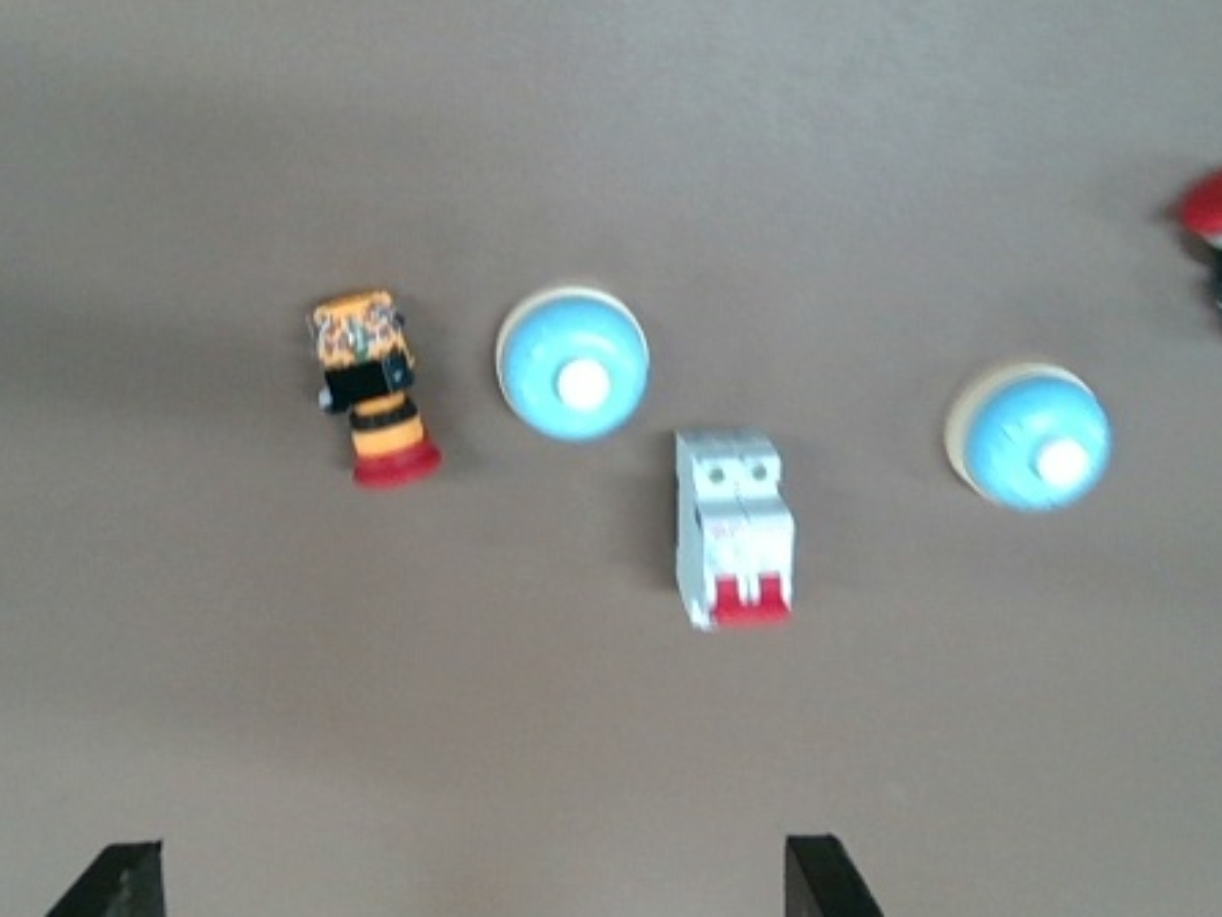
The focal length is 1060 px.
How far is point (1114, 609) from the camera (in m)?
0.509
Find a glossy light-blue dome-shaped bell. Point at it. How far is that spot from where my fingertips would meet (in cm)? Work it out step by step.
Where the fingertips would meet: pixel (473, 858), depth ≈ 16.4 cm
Glossy light-blue dome-shaped bell: pixel (1024, 435), depth ≈ 43.7 cm
Ahead = object depth - fingertip depth = 43.7 - 16.4 = 27.3 cm
Right of the fingertips ≈ 21.1 cm
Down from the fingertips ≈ -7.6 cm
Distance = sqrt(ahead^2 + right^2 + down^2) = sqrt(27.3^2 + 21.1^2 + (-7.6)^2) = 35.3 cm
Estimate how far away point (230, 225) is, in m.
0.425
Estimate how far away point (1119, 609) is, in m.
0.510
